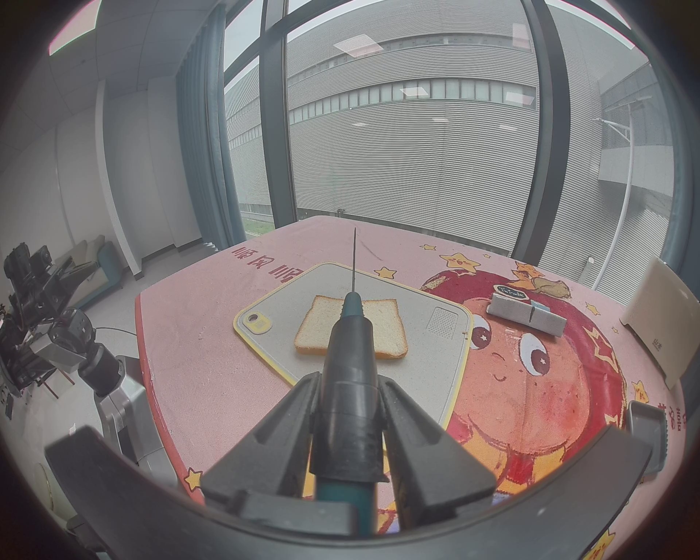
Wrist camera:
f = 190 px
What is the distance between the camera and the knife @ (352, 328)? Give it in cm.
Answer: 8.6 centimetres
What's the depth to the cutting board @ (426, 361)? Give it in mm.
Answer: 172 millimetres
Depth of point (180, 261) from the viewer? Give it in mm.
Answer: 2297 millimetres
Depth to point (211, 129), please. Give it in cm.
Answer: 110.4 centimetres
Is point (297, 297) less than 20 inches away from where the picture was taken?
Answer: Yes
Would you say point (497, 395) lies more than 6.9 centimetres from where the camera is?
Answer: Yes
